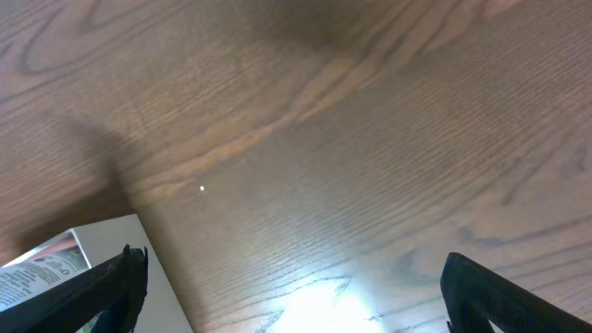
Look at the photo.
> Which one is closer up, pixel [450, 51] or pixel [447, 296]?
Pixel [447, 296]
> So is pixel [167, 103] further from the camera than 20 cm, would you say? Return a boolean.
True
> How far off is pixel [164, 131] from whoever took this picture?
About 36.3 cm
> how far is pixel [145, 113] from pixel [167, 103] in real life
About 3.2 cm
